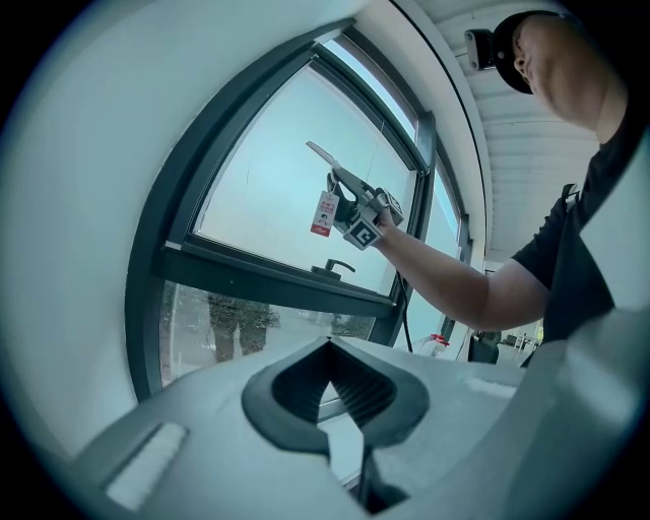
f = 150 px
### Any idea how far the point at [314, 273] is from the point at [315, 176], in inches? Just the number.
12.1

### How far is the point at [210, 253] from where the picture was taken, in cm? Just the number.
26.2

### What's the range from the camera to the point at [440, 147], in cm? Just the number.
107.1

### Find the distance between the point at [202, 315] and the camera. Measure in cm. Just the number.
34.4

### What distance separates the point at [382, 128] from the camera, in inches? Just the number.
21.8

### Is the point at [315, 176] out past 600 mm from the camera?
Nope

